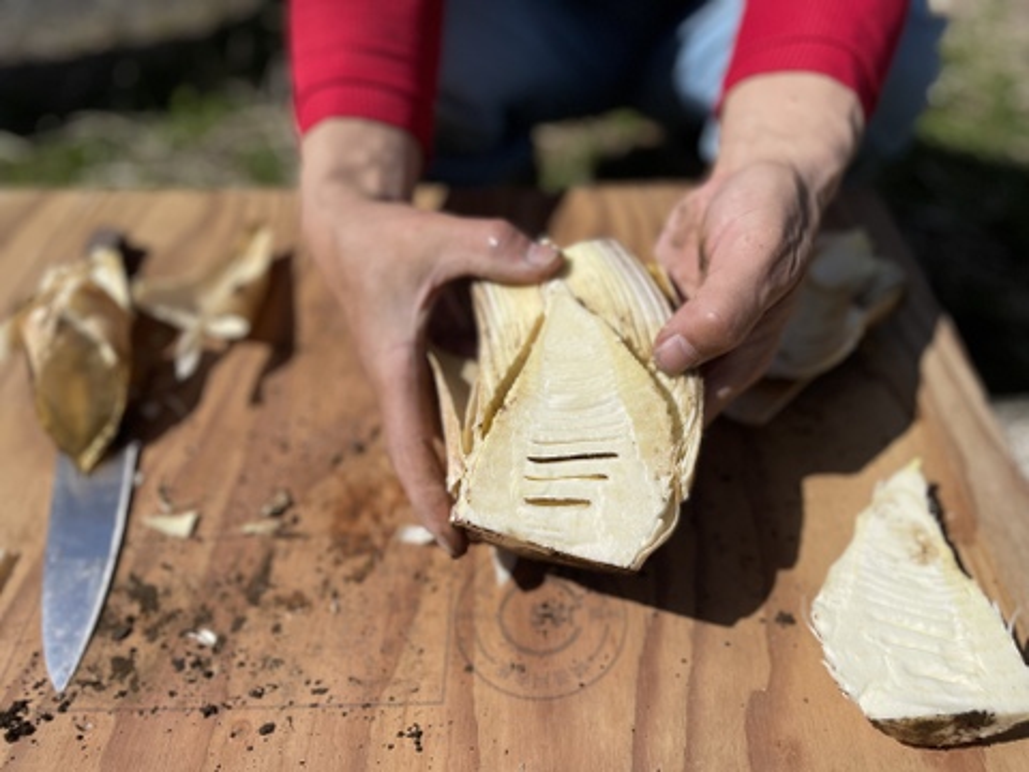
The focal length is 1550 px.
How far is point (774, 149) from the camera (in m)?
0.83
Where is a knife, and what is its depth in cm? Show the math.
Position in the image: (82, 554)
Opposite edges: (54, 687), (121, 447)
Span in pixels = √((121 - 54)² + (687 - 447)²) = 249 px
Physical span ≈ 13.0 cm
Distance = focal length × physical span / span in pixels = 1550 × 13.0 / 249 = 80.9 cm
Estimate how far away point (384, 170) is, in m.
0.89
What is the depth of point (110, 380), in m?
0.88
